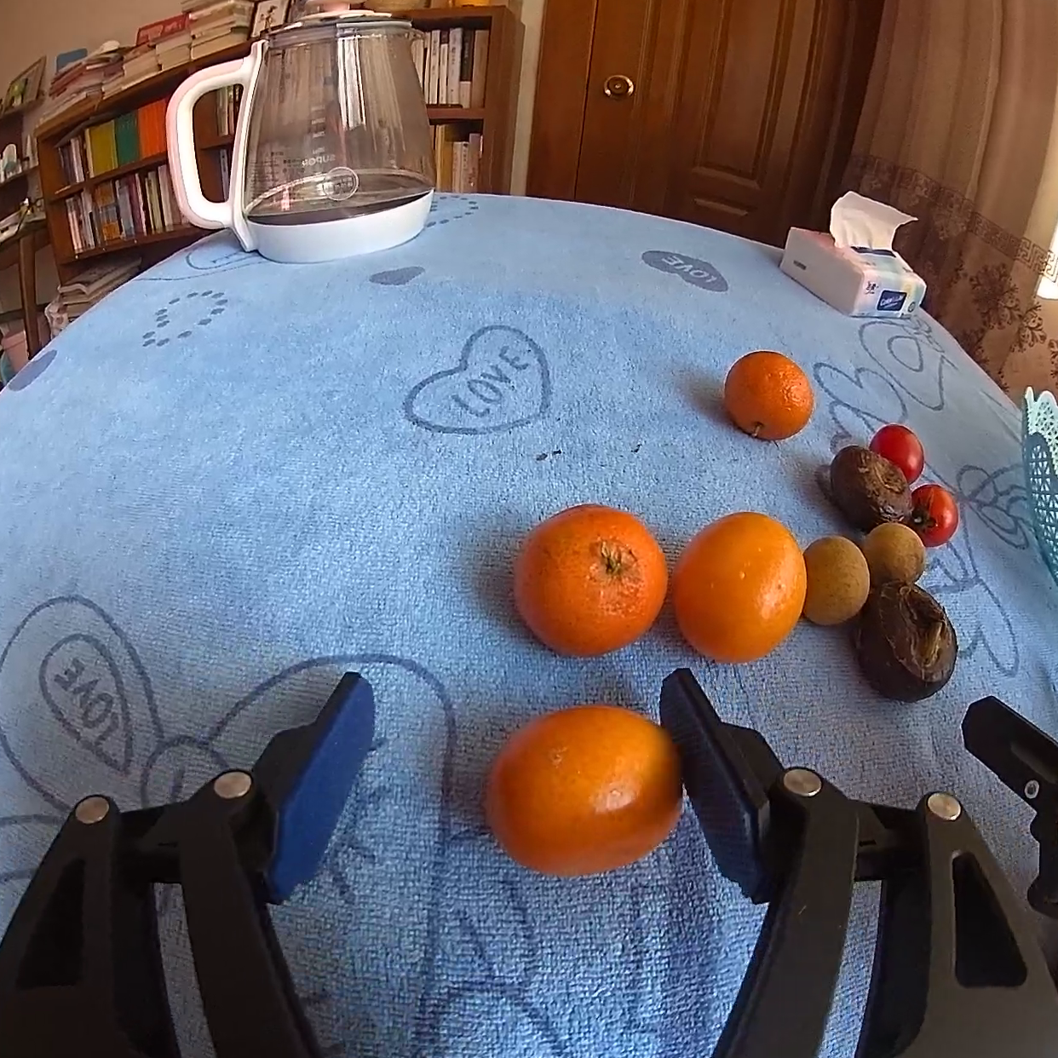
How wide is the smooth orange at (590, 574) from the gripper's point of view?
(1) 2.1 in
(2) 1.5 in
2
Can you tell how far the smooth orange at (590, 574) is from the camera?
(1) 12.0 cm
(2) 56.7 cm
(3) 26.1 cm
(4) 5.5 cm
1
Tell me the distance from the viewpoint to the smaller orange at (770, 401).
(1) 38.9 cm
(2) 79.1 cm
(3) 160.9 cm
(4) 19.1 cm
4
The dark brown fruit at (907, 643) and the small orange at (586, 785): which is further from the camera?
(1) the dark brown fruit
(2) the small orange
1
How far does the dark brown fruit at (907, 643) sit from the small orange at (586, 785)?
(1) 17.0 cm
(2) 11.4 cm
2
